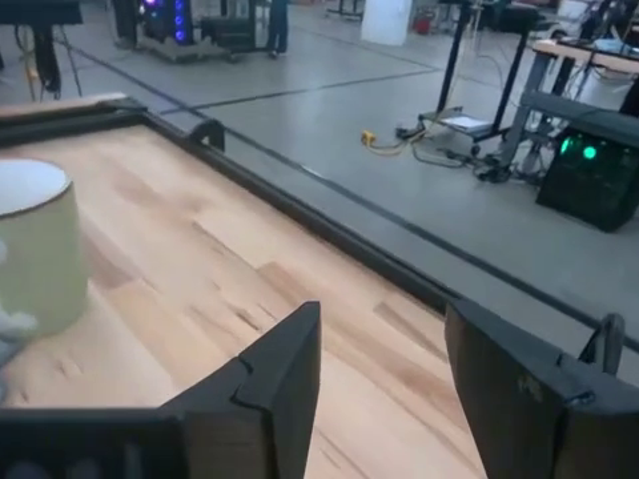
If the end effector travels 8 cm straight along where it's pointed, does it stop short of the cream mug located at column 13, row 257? yep
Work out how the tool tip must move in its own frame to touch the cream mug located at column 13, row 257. left: 233 mm, down: 56 mm and forward: 170 mm
